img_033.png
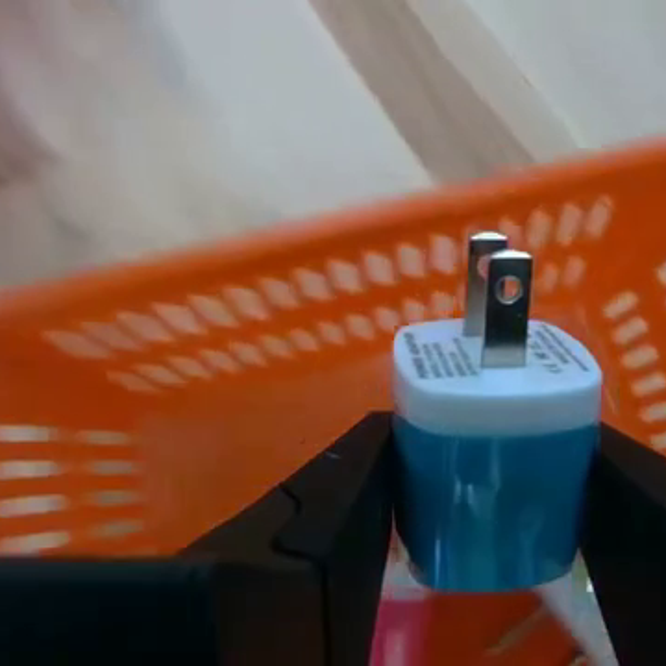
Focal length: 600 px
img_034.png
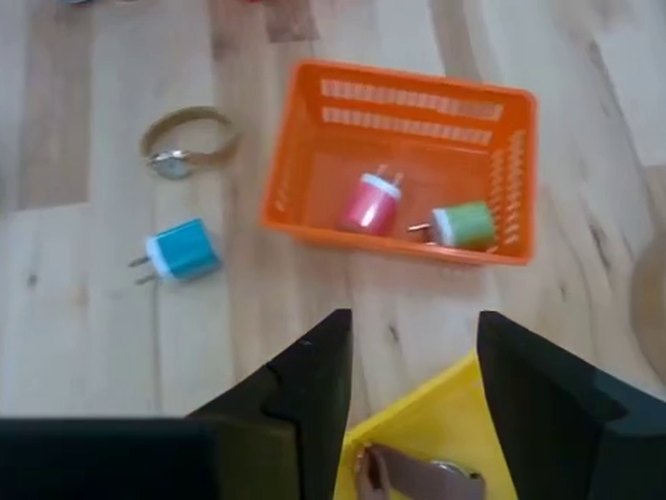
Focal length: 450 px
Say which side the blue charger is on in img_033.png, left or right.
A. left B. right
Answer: B
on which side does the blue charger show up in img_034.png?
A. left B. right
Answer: A
